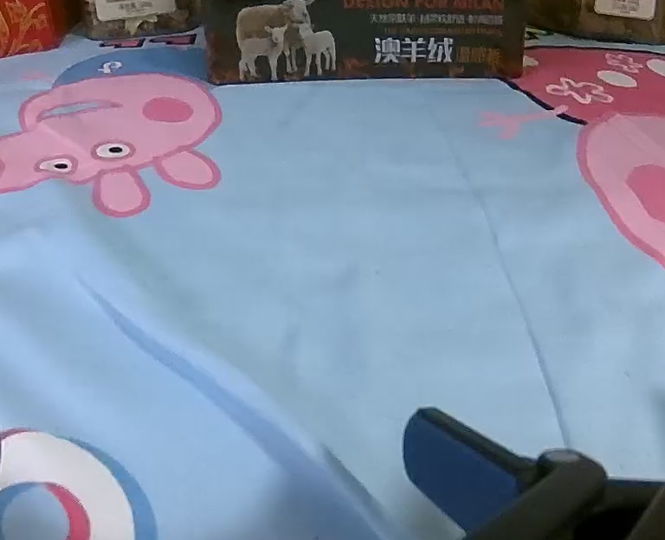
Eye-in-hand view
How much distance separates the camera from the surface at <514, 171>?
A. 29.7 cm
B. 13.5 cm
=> A.
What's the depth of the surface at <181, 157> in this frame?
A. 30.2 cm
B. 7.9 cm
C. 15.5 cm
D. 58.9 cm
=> A.
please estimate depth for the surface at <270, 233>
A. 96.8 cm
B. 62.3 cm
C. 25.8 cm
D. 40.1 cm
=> C.
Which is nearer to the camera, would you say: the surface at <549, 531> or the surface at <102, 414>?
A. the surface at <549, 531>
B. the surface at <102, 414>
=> A.
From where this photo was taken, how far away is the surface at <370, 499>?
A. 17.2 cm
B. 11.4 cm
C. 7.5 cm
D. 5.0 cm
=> A.
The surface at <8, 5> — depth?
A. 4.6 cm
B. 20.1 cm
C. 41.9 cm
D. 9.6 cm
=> C.
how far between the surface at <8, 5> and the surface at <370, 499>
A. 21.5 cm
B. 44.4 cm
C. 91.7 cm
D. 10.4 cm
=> B.
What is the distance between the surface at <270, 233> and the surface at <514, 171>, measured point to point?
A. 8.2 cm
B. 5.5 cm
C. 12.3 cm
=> C.
